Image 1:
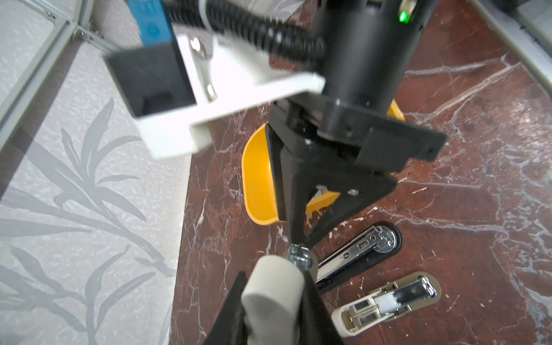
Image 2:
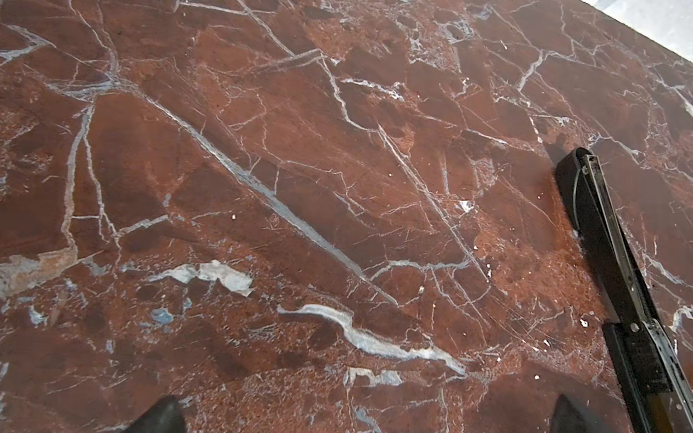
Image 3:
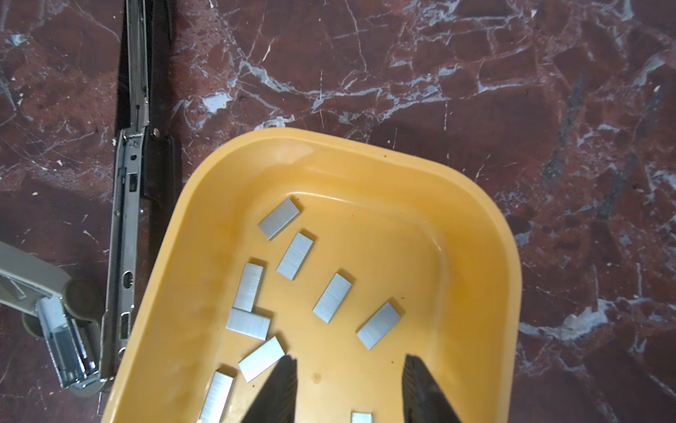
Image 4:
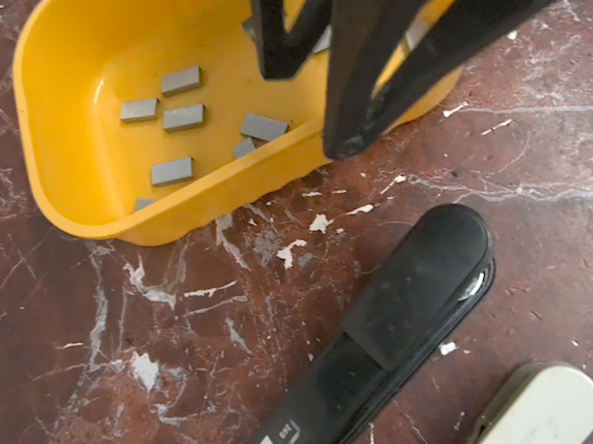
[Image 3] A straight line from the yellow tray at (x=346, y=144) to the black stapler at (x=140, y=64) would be 160 mm long.
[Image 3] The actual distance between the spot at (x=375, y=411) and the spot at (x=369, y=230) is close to 101 mm.
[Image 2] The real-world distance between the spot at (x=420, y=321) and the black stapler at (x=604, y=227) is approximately 173 mm.
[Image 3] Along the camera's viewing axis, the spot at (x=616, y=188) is 204 mm out.
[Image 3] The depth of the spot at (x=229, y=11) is 238 mm.
